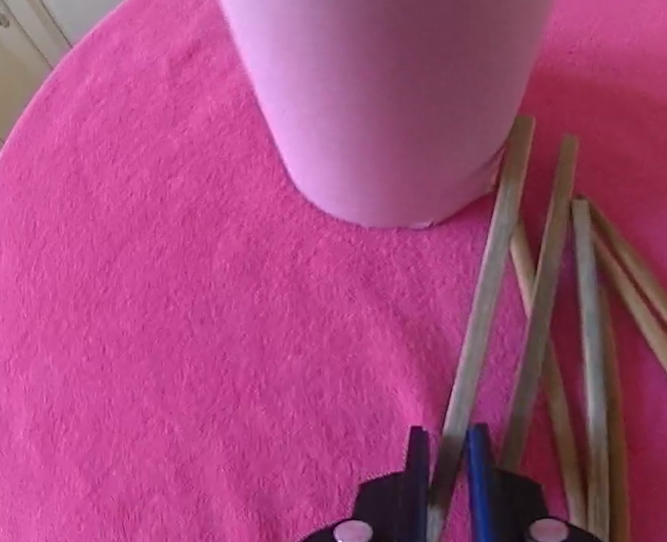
estimated depth of point 110,291: 14.8 centimeters
estimated depth of point 239,99: 16.7 centimeters
estimated depth of point 146,222: 15.5 centimeters
estimated depth of point 586,308: 12.2 centimeters
estimated depth of point 183,475: 12.5 centimeters
